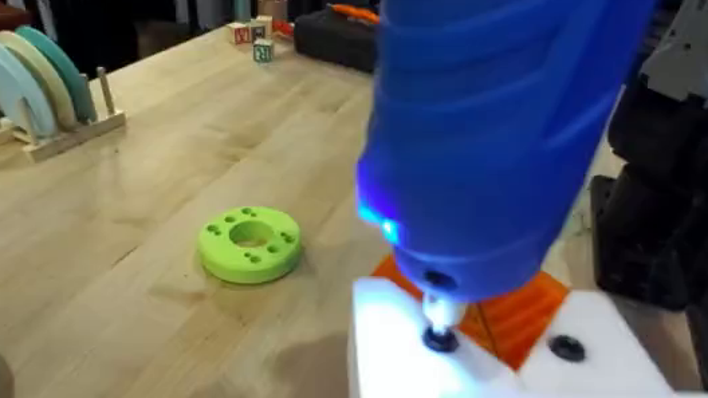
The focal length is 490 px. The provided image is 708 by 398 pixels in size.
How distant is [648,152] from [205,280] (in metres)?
0.37

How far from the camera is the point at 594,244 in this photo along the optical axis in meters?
0.47

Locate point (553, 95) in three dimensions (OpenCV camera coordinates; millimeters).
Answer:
(38, -20, 97)

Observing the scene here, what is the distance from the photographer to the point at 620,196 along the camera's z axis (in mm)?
455

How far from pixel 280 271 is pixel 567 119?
319 millimetres

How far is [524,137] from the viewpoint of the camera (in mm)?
100

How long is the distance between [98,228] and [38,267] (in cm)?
6.2

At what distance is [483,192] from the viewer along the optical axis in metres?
0.11

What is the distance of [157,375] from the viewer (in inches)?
12.37

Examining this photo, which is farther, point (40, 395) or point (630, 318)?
point (630, 318)

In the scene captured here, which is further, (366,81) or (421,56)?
(366,81)

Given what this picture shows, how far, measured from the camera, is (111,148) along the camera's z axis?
0.56 m

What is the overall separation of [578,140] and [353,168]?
18.22 inches

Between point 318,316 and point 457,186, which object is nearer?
point 457,186

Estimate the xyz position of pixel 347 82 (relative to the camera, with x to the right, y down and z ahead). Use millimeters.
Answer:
(-10, -187, 791)

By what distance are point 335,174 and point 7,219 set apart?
0.32m

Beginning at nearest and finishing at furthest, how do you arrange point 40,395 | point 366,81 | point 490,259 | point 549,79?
1. point 549,79
2. point 490,259
3. point 40,395
4. point 366,81

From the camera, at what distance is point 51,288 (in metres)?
0.37

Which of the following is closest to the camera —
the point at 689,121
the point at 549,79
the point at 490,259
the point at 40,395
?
the point at 549,79

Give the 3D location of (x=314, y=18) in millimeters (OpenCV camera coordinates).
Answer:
(-71, -323, 882)

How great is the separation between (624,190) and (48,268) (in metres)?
0.50

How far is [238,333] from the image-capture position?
350mm

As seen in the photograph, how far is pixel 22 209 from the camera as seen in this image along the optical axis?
44.9cm
